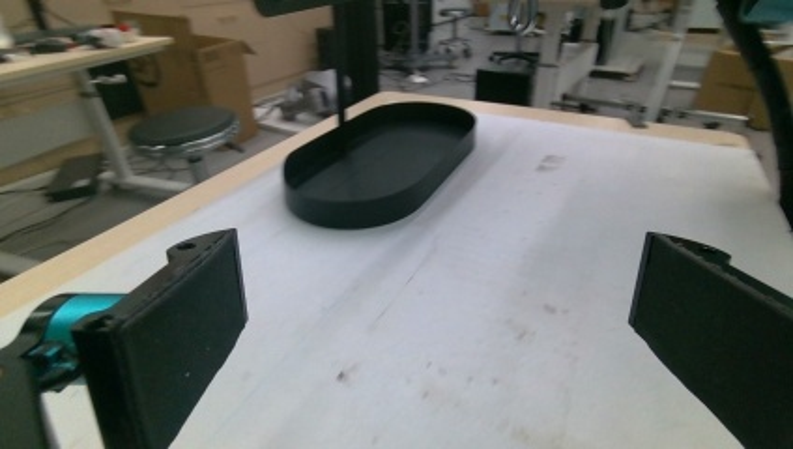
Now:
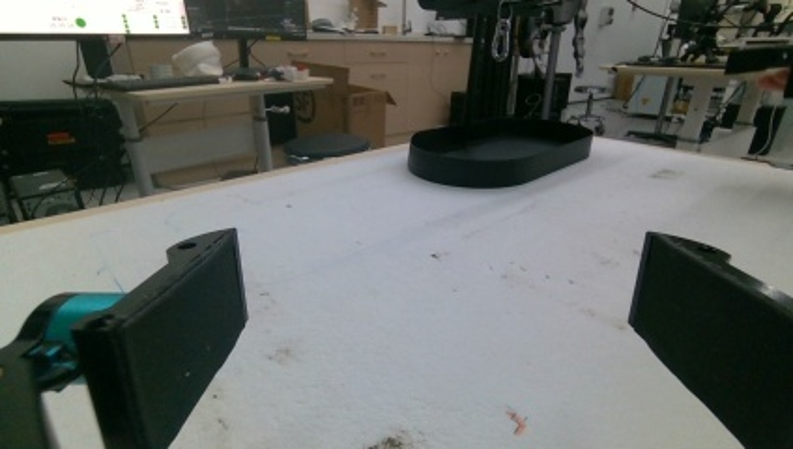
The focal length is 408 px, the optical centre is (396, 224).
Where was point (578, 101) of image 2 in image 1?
[443, 22]
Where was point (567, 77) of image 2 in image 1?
[430, 0]
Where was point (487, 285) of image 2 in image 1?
[409, 416]
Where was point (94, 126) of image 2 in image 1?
out of view
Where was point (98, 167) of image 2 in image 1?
out of view
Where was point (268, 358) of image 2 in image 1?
out of view
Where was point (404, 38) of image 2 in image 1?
out of view
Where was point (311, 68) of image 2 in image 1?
[139, 22]
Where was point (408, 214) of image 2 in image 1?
[299, 297]
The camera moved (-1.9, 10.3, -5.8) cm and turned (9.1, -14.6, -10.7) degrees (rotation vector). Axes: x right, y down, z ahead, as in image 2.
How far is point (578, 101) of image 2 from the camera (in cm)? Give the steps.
Same point in image 1: (443, 22)
Lens distortion: small
Corrected for the turn = (443, 22) rotated by (-9.1, 14.6, 10.7) degrees = (579, 108)
Disparity in y = 108 - 101 = 7 px, too small to triangulate
Depth by eye ~ 394.6 cm
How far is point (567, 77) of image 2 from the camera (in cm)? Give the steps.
Same point in image 1: (430, 0)
Lens distortion: small
Corrected for the turn = (430, 0) rotated by (-9.1, 14.6, 10.7) degrees = (569, 86)
Disparity in y = 86 - 77 = 9 px, too small to triangulate
Depth by eye ~ 369.2 cm
